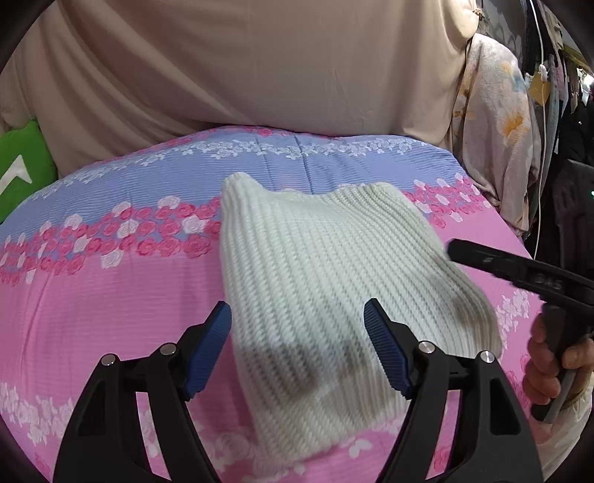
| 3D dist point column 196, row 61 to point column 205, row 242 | 35.2 cm |
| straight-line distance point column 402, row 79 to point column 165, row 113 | 55.4 cm |
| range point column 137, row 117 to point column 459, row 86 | 86.6 cm |
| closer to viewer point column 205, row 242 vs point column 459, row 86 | Point column 205, row 242 |
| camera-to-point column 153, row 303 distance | 19.1 cm |
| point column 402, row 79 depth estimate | 40.1 cm |
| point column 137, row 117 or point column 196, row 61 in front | Point column 196, row 61 |
